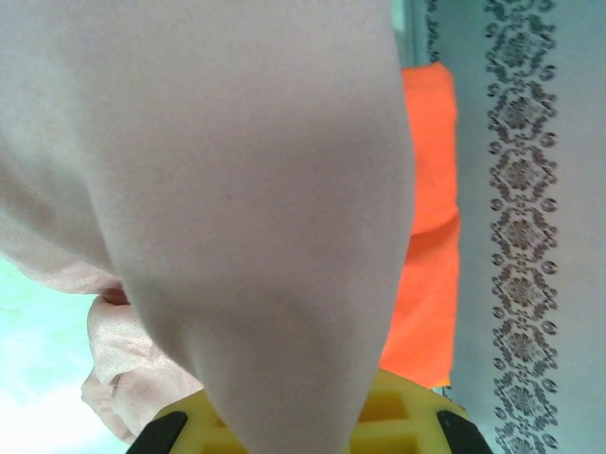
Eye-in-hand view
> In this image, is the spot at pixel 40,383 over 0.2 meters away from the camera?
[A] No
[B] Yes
B
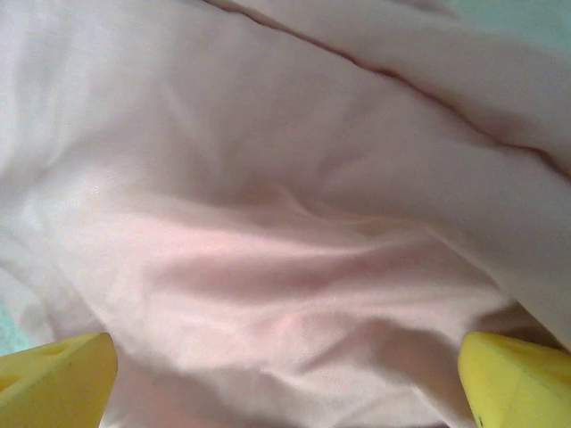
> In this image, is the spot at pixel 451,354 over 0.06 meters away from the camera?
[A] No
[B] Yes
B
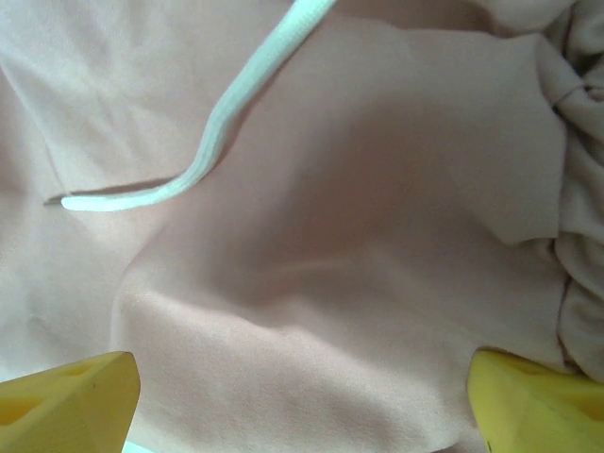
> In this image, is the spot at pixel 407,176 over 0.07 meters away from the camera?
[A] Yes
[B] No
A
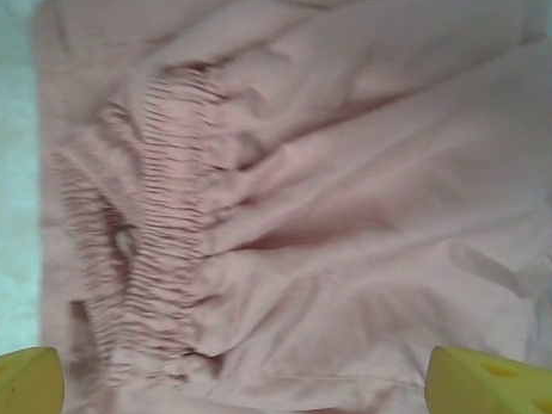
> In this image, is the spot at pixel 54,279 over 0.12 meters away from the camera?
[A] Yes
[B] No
A
